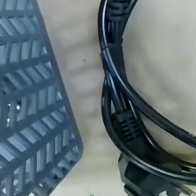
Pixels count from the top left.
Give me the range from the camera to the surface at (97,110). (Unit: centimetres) 22.2 centimetres
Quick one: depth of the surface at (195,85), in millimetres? 191 millimetres
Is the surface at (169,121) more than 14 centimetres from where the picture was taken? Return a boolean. True
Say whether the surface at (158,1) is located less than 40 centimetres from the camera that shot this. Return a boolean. True
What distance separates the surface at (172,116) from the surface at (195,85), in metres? 0.026 metres
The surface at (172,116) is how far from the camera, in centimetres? 20.1 centimetres
